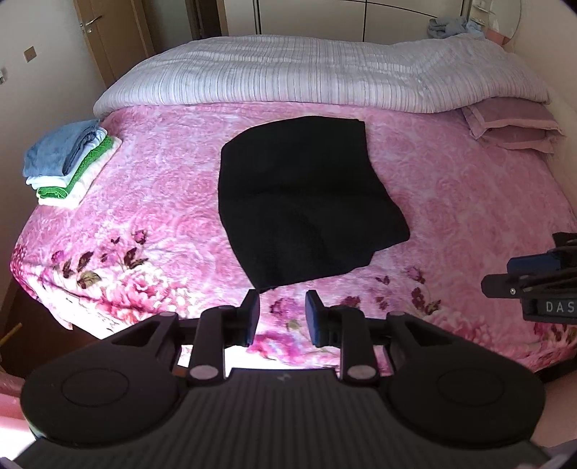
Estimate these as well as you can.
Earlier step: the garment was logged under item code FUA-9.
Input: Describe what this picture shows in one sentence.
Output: A black garment lies spread out on a bed with a pink floral sheet, with a pale rolled-up cover along the far side and black gripper parts in the foreground.
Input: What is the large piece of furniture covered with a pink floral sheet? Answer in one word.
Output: Bed
Input: How far away from the viewer does the bed seen at (x=144, y=202) sit in cm?
Output: Estimated at 63.7 cm.
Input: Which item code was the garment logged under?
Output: The garment was logged under item code FUA-9.
Input: From the camera, how far is the black garment seen at (x=307, y=206) in cm?
Output: The camera is 57.1 cm from the black garment seen at (x=307, y=206).
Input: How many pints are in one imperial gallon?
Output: There are eight pints in one imperial gallon.
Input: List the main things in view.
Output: Bed, black garment, rolled pale cover, folded cloths, pink pillows, black gripper
Input: Depth to the spot at (x=395, y=55), please. [cm]
Output: Somewhere near 94.1 cm.
